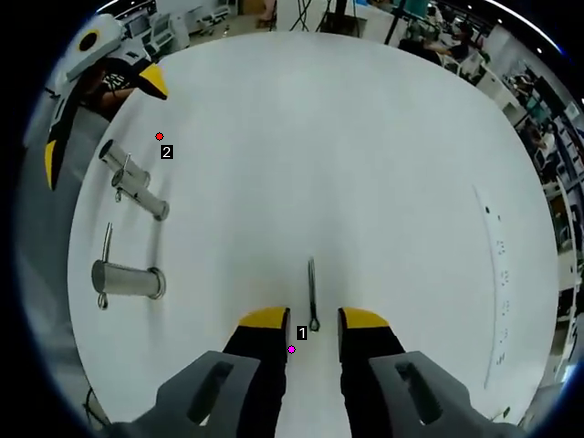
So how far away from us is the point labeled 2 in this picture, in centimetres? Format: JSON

{"estimate_cm": 16.1}

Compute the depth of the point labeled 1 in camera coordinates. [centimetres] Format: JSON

{"estimate_cm": 11.3}

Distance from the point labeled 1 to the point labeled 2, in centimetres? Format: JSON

{"estimate_cm": 25.6}

